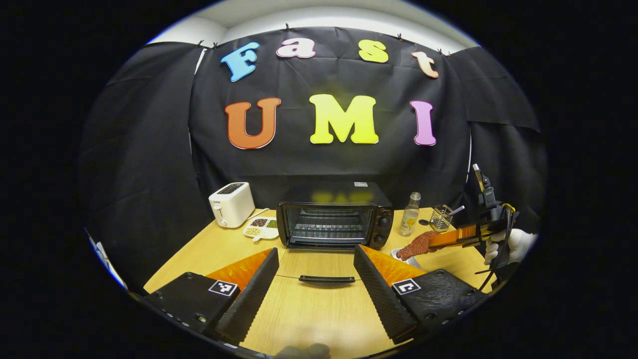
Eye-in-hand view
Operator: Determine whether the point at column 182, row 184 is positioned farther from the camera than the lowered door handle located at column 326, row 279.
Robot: yes
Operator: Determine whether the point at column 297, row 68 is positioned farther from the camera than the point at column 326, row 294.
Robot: yes
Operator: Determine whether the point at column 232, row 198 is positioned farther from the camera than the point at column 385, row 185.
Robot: no
